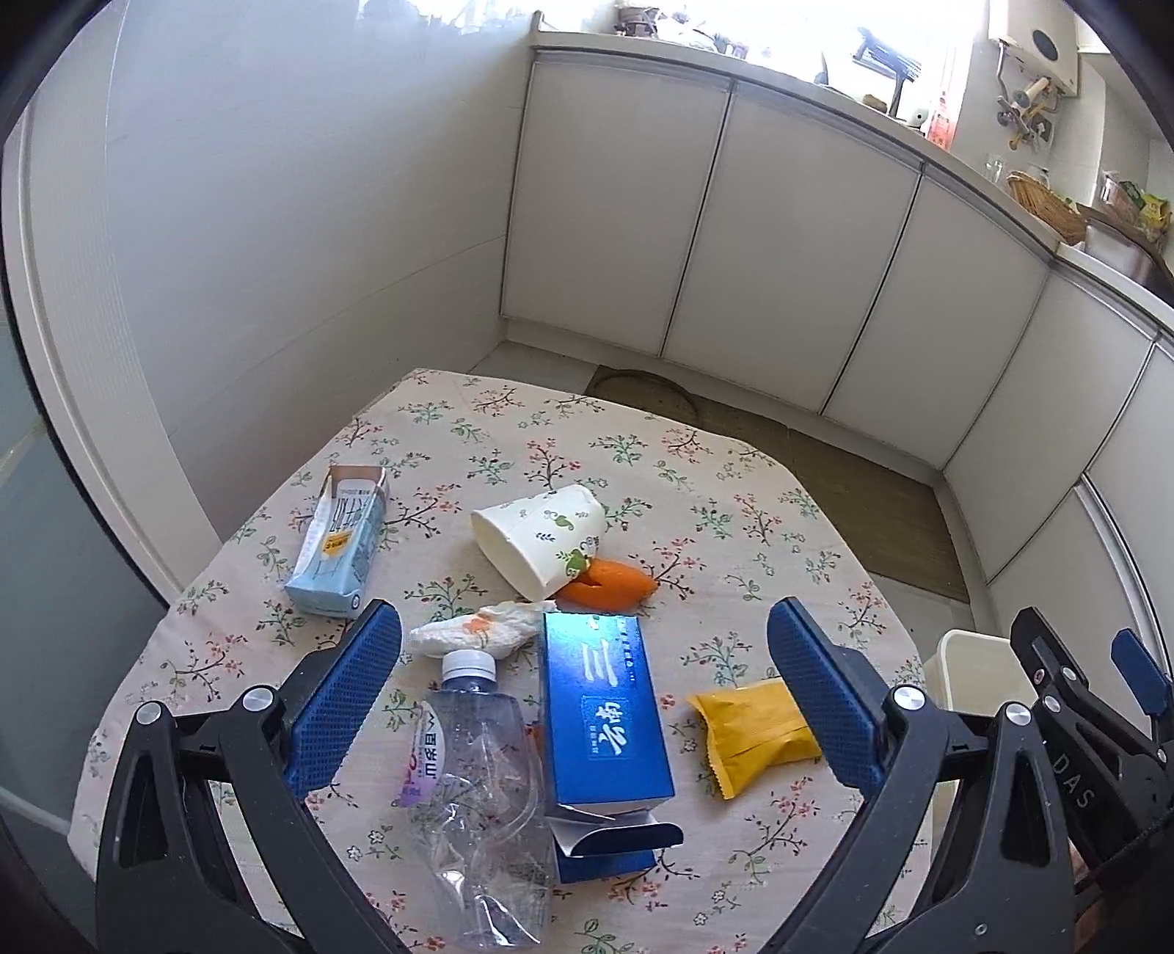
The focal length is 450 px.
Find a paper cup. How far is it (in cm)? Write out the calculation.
Position in the image: (540, 541)
Edges: (490, 560), (604, 529)
Apparent span = sqrt((604 - 490)**2 + (560 - 529)**2) = 118 px
True span ~ 8.5 cm
Distance = focal length * true span / apparent span = 450 * 8.5 / 118 = 32.4 cm
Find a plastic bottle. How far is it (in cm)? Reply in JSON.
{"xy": [475, 776], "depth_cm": 18.9}
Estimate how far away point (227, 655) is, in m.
0.224
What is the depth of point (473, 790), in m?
0.184
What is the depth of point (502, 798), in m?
0.187
